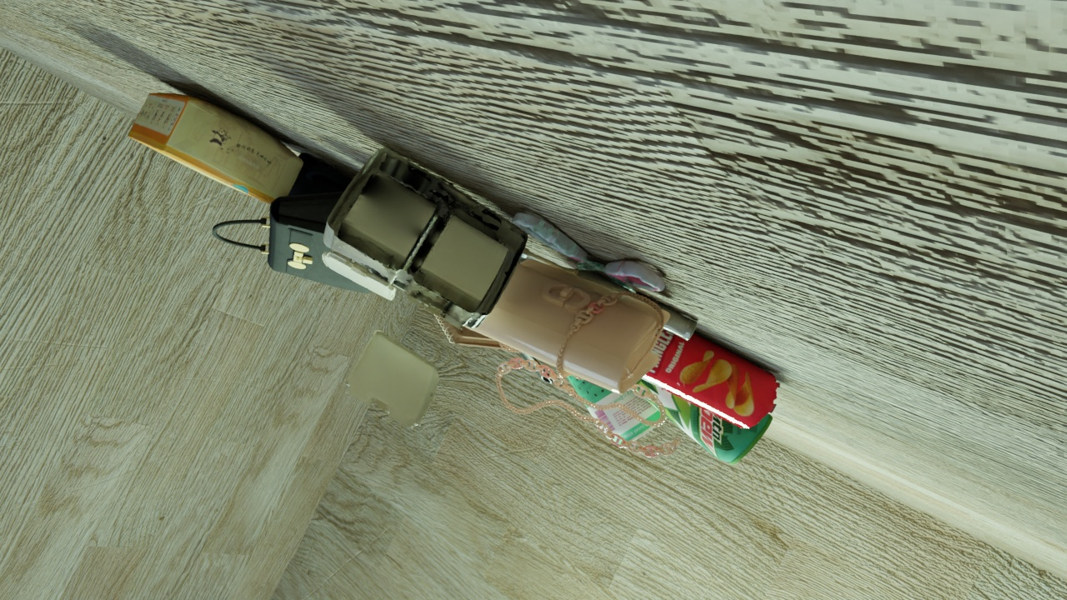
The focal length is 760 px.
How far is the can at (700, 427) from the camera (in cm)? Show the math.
Edges: (646, 385), (772, 418)
Actual size: about 15.1 cm
Size in pixels = sqrt((772 - 646)^2 + (418 - 385)^2) = 130 px
Depth = focal length * actual size / size in pixels = 760 * 15.1 / 130 = 88.3 cm
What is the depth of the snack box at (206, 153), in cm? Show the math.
Edges: (141, 106), (294, 183)
Actual size: about 20.5 cm
Size in pixels = sqrt((294 - 141)^2 + (183 - 106)^2) = 171 px
Depth = focal length * actual size / size in pixels = 760 * 20.5 / 171 = 91.1 cm
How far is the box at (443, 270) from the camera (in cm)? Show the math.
Edges: (476, 201), (351, 393)
Actual size: about 18.2 cm
Size in pixels = sqrt((476 - 351)^2 + (393 - 201)^2) = 229 px
Depth = focal length * actual size / size in pixels = 760 * 18.2 / 229 = 60.4 cm
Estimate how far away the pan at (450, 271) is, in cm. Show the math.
Edges: (452, 185), (452, 343)
Actual size: about 17.3 cm
Size in pixels = 343 - 185 = 158 px
Depth = focal length * actual size / size in pixels = 760 * 17.3 / 158 = 83.2 cm
